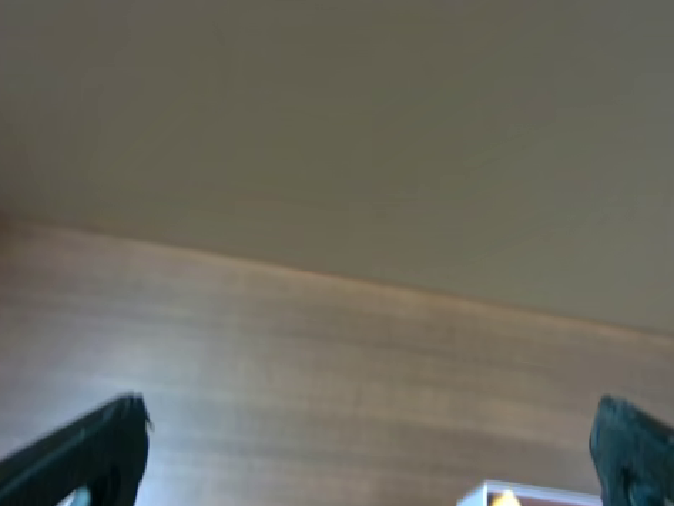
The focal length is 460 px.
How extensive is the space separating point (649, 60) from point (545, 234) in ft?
0.696

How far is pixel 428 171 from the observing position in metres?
0.465

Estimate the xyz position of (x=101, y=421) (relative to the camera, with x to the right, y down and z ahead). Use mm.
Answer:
(-41, 29, 83)

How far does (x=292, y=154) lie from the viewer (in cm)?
48.1

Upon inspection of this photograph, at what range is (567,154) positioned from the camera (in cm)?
41.8

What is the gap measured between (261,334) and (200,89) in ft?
0.946

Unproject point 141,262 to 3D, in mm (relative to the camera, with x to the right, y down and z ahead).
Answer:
(-257, 13, 633)

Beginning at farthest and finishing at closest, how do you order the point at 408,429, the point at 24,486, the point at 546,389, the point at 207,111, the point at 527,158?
1. the point at 546,389
2. the point at 408,429
3. the point at 207,111
4. the point at 527,158
5. the point at 24,486

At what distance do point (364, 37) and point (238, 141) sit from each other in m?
0.175

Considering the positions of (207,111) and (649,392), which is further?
(649,392)

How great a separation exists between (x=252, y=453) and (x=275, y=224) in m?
0.259

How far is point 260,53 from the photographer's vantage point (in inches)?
15.60

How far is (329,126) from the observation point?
44.4 cm

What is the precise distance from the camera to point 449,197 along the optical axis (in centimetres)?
48.8

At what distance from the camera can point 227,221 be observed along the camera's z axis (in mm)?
585

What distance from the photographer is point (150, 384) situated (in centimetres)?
53.1

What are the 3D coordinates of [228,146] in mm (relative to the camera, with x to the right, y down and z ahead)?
(-111, -111, 488)

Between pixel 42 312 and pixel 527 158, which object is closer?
pixel 527 158

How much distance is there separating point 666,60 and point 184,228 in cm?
54.1

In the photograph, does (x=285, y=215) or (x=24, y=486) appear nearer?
(x=24, y=486)

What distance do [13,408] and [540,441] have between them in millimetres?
573

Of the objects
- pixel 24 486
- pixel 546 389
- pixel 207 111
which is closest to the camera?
pixel 24 486

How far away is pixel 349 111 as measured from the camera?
42.6cm
